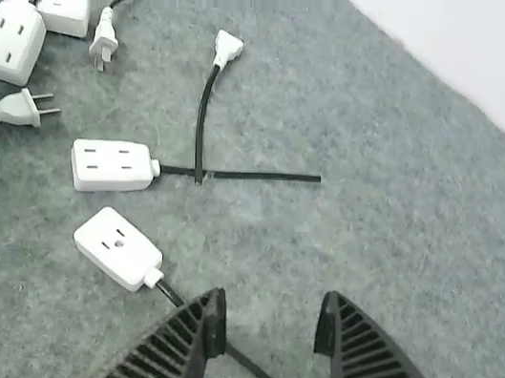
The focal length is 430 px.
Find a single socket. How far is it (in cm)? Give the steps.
Pixel: (116, 248)
Opposite edges: (87, 221), (157, 282)
Span in the image = √((157 − 87)² + (282 − 221)²) = 93 px
Real span ≈ 5.6 cm
Depth = focal length × real span ÷ span in the image = 430 × 5.6 ÷ 93 = 25.9 cm
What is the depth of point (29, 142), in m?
0.288
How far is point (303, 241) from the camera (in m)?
0.337
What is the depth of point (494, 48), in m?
0.436
